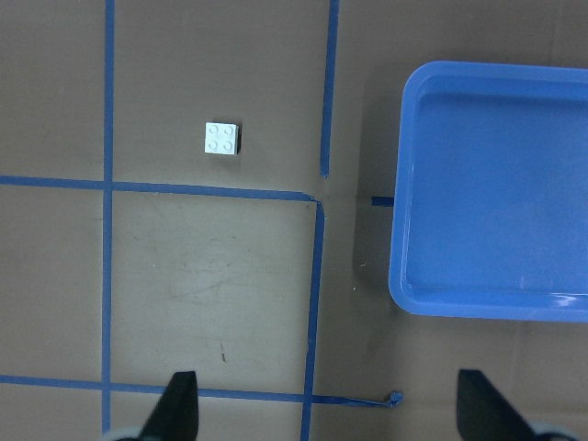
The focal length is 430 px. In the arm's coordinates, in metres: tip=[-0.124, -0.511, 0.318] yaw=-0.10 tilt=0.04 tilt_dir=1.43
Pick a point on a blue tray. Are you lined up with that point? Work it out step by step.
Blue tray: pixel (491, 227)
Spot straight below the gripper: (309, 251)
Offset right in the image: about 0.206 m
Offset up in the image: about 0.024 m
Image right, in the arm's axes = (cos(yaw), sin(yaw)) = (cos(-0.10), sin(-0.10)) = (0.995, -0.100)
Image up, in the arm's axes = (-sin(yaw), cos(yaw)) = (0.100, 0.995)
Move = offset right * image right + offset up * image up = 0.206 * (0.995, -0.100) + 0.024 * (0.100, 0.995) = (0.207, 0.003) m
New position = tip + move = (-0.124, -0.511) + (0.207, 0.003) = (0.083, -0.508) m
Length of the move = sqrt(0.207^2 + 0.003^2) = 0.207 m
Lined up (within 0.02 m)? 0.207 >= 0.02, so no
